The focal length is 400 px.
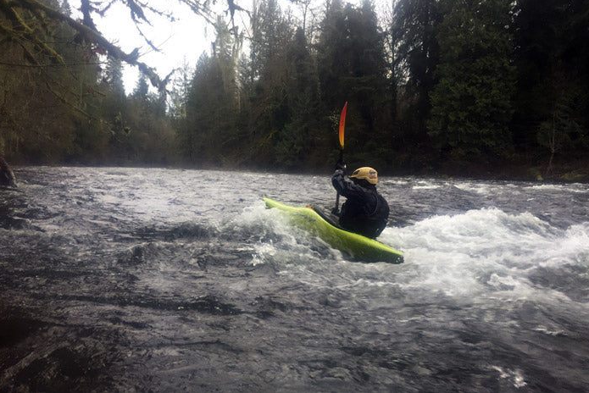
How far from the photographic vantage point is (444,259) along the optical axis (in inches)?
208

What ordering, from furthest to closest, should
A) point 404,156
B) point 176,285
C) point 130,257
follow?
1. point 404,156
2. point 130,257
3. point 176,285

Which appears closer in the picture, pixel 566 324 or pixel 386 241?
pixel 566 324

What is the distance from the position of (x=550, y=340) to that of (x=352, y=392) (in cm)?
170

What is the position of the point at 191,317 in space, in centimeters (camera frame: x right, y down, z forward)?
(-89, 104, 340)

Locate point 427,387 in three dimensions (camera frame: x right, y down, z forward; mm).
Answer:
(829, 1191, 2469)

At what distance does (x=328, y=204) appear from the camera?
11.1 meters

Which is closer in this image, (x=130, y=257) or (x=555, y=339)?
(x=555, y=339)

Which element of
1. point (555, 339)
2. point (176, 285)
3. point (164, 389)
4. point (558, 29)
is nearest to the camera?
point (164, 389)

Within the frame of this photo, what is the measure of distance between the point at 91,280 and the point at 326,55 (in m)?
25.8

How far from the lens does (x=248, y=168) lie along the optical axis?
104ft

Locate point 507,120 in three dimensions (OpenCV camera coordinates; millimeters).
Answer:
(11065, -3944, 20593)

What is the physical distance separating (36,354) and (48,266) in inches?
89.3

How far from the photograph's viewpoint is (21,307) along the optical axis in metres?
3.40

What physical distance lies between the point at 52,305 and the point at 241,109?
3335 centimetres

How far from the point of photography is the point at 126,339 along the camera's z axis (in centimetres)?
297

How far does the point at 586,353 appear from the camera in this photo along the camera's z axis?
283 centimetres

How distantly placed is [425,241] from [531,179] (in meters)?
14.7

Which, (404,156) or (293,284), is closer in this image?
(293,284)

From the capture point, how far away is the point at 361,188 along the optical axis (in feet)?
18.1

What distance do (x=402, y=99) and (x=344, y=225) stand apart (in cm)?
2254

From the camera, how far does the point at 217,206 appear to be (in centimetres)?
1002

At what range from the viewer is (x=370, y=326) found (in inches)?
131
